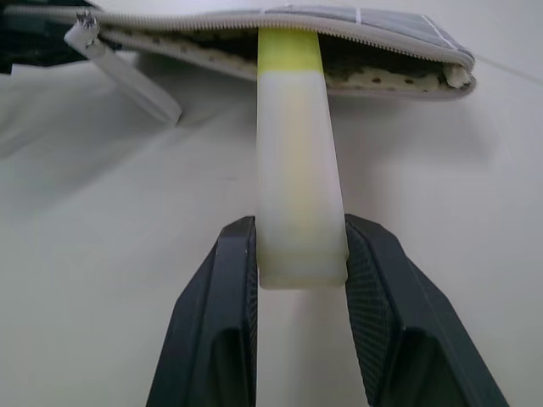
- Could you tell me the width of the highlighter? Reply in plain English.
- 22 mm, roughly.
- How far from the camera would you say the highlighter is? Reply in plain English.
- The highlighter sits about 90 mm away.
